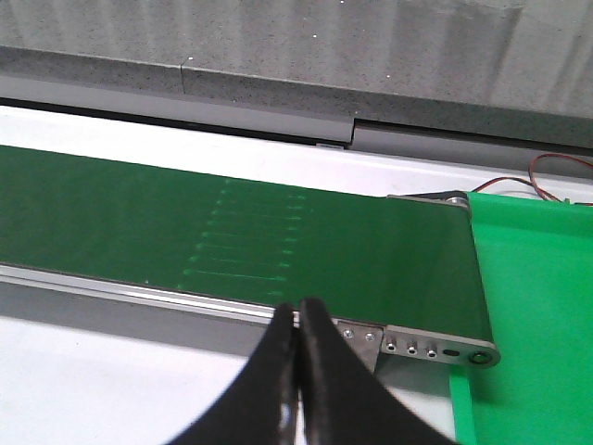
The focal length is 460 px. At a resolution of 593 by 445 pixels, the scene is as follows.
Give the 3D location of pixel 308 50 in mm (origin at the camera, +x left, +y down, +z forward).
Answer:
(-21, -230, 654)

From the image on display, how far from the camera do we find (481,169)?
61.6 centimetres

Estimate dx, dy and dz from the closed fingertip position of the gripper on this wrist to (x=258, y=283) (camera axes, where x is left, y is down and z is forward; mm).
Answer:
(30, 24, 243)

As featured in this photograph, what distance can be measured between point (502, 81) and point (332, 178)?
0.868 ft

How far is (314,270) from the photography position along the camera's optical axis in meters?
0.373

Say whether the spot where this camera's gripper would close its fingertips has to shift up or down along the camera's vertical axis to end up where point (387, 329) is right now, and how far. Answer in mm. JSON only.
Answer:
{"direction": "down", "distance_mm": 54}

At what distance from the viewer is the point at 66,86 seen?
625 millimetres

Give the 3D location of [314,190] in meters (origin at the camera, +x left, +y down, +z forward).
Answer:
(-0.021, -0.021, 0.451)

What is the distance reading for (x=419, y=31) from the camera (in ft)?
2.458

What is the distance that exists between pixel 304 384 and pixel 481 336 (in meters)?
0.279

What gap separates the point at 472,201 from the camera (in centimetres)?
51.6

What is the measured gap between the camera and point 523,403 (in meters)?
0.366

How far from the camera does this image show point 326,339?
0.091 meters

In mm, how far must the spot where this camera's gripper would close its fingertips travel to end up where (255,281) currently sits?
248

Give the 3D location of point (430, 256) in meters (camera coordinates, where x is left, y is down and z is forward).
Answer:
(-0.117, 0.038, 0.391)

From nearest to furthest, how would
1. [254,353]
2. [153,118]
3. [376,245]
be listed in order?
[254,353] → [376,245] → [153,118]

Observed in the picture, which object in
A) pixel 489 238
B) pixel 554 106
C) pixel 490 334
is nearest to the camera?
pixel 490 334

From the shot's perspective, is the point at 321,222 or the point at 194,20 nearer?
the point at 321,222

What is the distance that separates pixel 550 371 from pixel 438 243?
14.0 cm

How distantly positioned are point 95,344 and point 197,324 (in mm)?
86

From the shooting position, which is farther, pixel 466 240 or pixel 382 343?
pixel 466 240

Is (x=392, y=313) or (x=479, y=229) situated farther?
(x=479, y=229)

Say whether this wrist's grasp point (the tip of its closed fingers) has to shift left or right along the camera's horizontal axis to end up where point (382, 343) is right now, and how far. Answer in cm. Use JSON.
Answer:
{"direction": "right", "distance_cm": 6.3}

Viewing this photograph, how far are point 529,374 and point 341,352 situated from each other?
0.371 m

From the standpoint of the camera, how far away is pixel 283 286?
0.359 m

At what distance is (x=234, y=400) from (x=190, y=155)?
1.840 ft

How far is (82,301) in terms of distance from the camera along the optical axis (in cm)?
42.6
